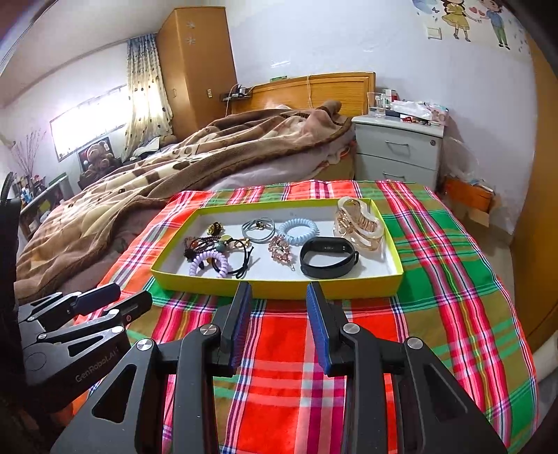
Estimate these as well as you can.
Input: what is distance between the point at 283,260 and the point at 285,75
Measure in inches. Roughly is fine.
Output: 70
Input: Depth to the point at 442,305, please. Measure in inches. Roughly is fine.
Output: 6
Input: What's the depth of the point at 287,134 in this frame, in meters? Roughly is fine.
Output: 1.04
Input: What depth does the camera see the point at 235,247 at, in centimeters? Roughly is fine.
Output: 29
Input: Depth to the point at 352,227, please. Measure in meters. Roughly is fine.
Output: 0.24
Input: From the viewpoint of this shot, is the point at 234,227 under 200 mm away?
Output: no
